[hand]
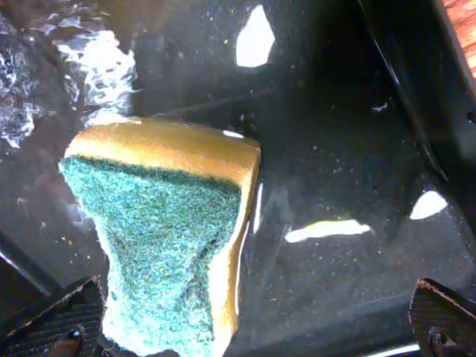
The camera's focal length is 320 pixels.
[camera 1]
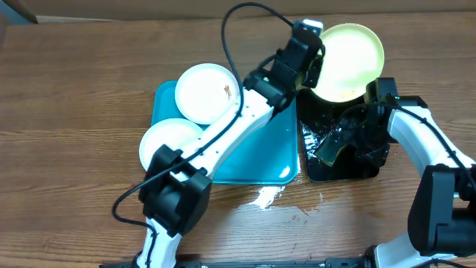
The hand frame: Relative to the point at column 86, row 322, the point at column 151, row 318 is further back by 3 centimetres.
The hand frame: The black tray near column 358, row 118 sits 10 centimetres from the camera.
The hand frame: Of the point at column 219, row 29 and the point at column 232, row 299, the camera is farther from the point at column 232, row 299.
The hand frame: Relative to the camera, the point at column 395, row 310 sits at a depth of 13 centimetres.
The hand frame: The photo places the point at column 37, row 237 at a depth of 15 centimetres.
